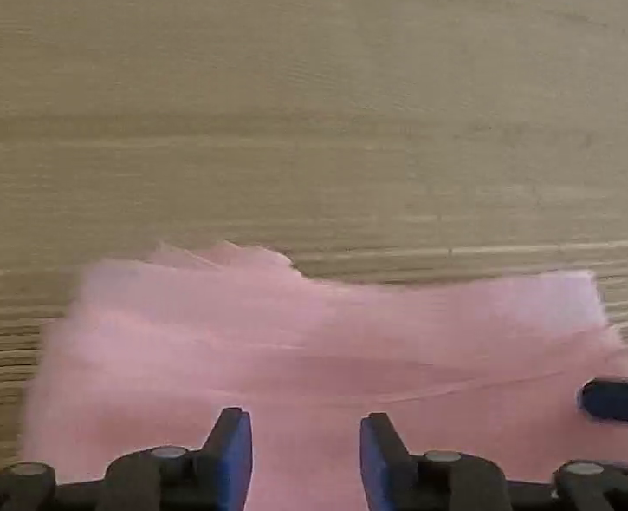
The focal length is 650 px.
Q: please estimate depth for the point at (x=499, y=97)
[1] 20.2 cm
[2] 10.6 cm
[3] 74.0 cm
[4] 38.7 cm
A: 4
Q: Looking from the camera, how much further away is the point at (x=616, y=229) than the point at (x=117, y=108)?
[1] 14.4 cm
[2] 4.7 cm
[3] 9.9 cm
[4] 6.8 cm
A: 2
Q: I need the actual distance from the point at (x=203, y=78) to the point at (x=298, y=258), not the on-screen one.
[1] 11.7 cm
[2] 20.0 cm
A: 1
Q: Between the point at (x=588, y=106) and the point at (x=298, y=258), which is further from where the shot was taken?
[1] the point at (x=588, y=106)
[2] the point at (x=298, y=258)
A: 1
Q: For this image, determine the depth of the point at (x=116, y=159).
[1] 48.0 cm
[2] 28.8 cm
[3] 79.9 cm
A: 2
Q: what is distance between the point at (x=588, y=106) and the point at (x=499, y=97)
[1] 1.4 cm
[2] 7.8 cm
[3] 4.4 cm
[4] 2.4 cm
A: 2
